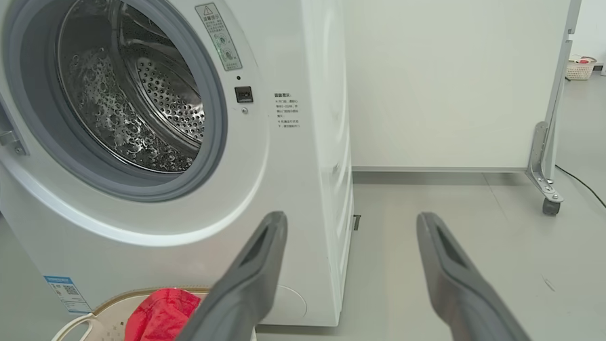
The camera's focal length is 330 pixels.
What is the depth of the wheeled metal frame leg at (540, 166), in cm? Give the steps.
True span: about 26.1 cm
Edge pixels: (534, 134), (550, 215)
Span in pixels = sqrt((550 - 534)^2 + (215 - 134)^2) = 83 px
Distance from the camera = focal length * true span / span in pixels = 330 * 26.1 / 83 = 103.8 cm
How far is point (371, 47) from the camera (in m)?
0.959
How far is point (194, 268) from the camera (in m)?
0.589
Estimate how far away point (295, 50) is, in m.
0.396
